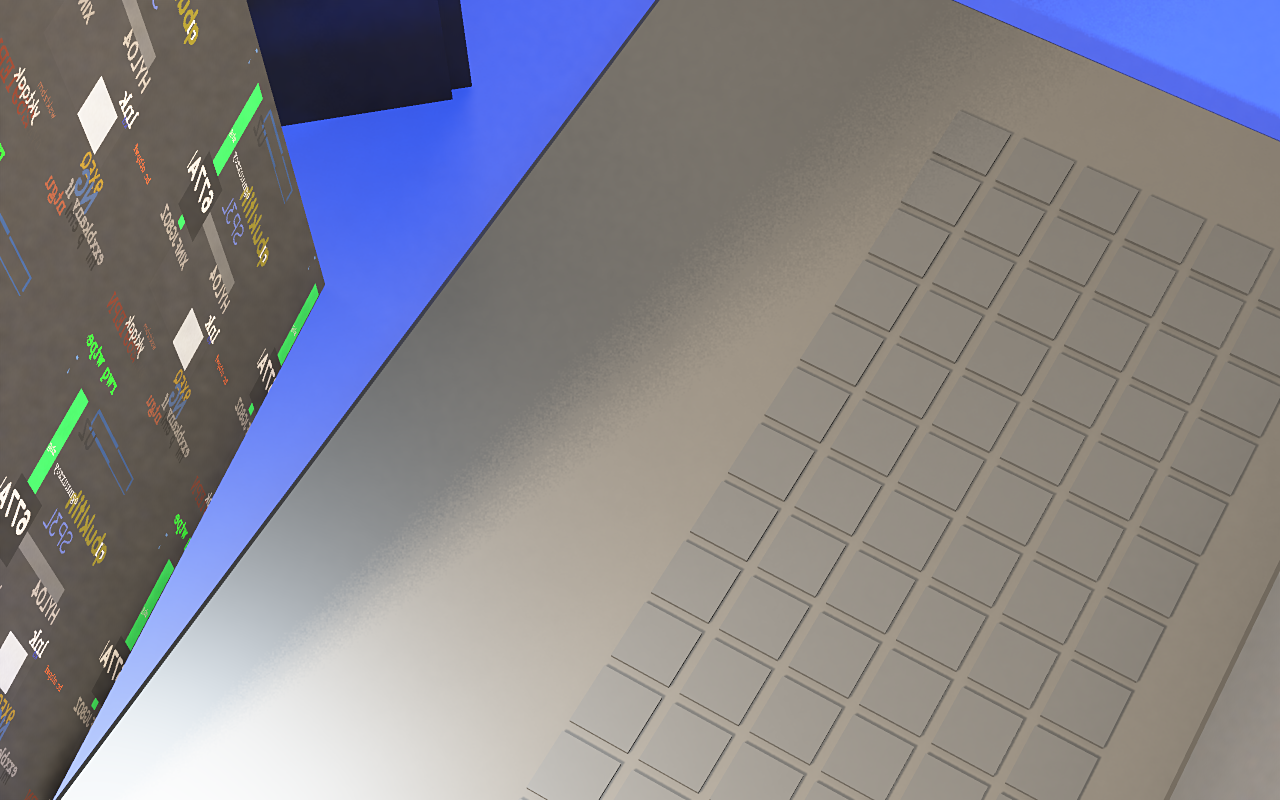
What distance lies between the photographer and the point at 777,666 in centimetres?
49.0

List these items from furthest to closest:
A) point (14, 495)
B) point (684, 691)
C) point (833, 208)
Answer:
point (833, 208) > point (684, 691) > point (14, 495)

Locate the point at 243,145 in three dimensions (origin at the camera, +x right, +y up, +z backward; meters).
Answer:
(-0.092, 0.059, -0.478)

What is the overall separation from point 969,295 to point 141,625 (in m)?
0.228

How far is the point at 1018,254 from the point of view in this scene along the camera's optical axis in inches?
21.46

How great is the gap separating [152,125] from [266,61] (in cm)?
13.4

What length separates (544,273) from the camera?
54.6cm

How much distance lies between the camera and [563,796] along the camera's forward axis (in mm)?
474

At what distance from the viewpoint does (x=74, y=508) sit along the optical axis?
451mm

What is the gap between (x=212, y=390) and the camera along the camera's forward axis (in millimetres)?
505

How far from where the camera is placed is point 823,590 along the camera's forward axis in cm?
50.0

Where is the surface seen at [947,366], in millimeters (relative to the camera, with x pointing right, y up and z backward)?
(79, 9, -530)

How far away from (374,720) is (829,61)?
0.227 metres

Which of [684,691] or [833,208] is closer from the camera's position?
[684,691]

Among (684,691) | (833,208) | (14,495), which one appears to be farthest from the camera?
(833,208)

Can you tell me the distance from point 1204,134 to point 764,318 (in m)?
0.136

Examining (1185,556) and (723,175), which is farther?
(723,175)

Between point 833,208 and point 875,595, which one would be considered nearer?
point 875,595

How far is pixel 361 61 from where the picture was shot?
1.862 feet

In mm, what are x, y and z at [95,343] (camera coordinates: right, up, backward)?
(-116, 12, -436)

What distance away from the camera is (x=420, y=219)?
1.867 feet

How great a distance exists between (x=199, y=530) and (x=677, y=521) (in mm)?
122

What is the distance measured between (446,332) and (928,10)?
0.559 feet
